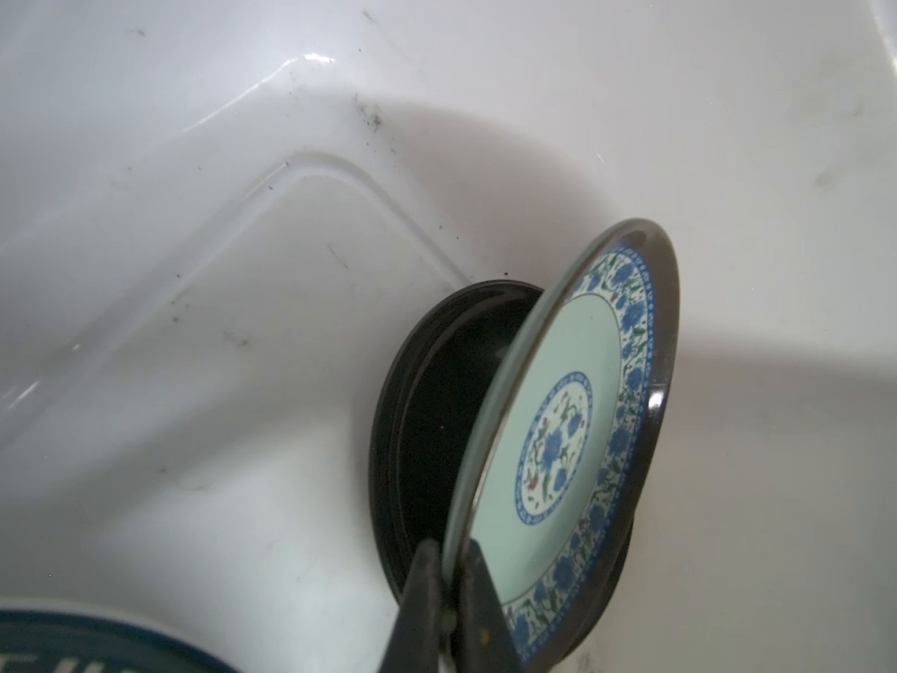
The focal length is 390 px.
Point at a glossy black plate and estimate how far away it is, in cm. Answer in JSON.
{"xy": [421, 417], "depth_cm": 13.9}
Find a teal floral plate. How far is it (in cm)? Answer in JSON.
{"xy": [554, 429], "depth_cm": 13.4}
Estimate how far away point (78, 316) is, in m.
0.106
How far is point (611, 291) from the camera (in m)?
0.133
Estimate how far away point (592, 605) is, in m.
0.158
